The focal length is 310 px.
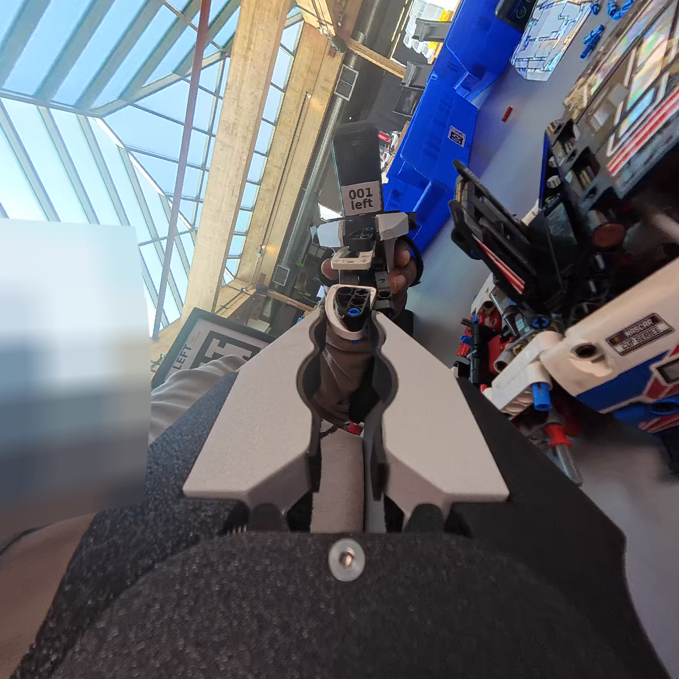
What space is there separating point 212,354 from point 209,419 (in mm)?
854

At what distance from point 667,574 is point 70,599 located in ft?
0.46

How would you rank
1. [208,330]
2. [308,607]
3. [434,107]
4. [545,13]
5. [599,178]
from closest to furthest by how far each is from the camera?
[308,607] → [599,178] → [545,13] → [434,107] → [208,330]

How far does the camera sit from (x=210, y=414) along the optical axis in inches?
3.21

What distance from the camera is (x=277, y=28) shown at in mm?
4394

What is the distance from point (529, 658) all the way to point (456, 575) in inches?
0.45

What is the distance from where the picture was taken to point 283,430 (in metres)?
0.08

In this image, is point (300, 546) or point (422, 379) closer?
point (300, 546)

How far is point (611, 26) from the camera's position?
9.33 inches

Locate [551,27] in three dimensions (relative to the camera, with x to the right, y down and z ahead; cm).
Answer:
(22.8, -33.5, 33.1)

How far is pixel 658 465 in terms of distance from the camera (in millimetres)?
96

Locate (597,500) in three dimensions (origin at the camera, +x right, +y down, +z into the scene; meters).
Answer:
(0.093, 0.058, 0.109)

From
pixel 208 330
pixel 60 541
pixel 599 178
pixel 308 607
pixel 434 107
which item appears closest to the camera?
pixel 308 607

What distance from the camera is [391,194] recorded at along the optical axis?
0.69 metres

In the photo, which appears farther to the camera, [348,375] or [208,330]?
[208,330]

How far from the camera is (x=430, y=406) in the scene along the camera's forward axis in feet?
0.27

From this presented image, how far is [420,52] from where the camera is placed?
481.6 cm

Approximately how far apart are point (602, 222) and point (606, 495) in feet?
0.32

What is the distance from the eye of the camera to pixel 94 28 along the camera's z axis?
4.58 metres

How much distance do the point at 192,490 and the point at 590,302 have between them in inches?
4.31

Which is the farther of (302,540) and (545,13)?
(545,13)

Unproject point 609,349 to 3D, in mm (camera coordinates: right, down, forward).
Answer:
(72, 3, 81)

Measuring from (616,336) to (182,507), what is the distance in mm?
110
